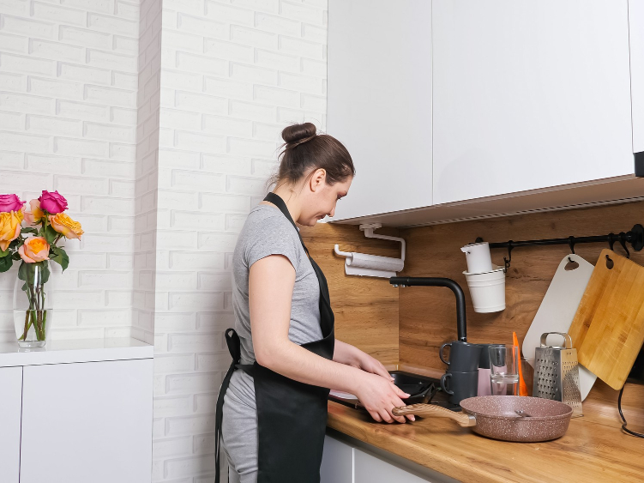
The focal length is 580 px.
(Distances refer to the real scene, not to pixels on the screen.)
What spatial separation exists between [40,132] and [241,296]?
44.4 inches

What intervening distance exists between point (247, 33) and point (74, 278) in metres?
1.07

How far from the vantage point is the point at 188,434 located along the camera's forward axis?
1.92 metres

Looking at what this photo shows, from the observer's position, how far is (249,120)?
2.08 metres

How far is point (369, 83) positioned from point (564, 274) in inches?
34.7

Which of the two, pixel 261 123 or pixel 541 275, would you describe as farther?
pixel 261 123

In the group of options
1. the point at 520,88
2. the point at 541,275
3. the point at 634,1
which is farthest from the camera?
the point at 541,275

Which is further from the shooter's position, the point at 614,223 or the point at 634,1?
the point at 614,223

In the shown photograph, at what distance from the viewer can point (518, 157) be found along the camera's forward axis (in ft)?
4.51

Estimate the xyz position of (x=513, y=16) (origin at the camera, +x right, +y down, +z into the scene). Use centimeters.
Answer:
(47, -55, 141)

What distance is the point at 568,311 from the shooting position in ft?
5.39

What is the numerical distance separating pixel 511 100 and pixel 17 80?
165cm

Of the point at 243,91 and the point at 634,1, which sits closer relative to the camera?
the point at 634,1

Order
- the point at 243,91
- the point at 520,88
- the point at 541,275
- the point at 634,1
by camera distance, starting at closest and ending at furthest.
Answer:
1. the point at 634,1
2. the point at 520,88
3. the point at 541,275
4. the point at 243,91

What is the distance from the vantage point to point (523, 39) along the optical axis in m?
1.38

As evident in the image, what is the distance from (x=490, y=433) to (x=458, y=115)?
32.1 inches

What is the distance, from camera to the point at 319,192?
5.03 ft

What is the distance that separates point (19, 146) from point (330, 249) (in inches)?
45.2

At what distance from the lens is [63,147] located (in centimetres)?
209

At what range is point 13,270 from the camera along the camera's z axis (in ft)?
6.52

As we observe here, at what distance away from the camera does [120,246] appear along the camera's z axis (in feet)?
7.05

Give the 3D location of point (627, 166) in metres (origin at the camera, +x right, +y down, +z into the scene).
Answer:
(0.61, -0.15, 1.15)

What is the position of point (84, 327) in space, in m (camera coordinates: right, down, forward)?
(-0.85, 0.31, 2.09)
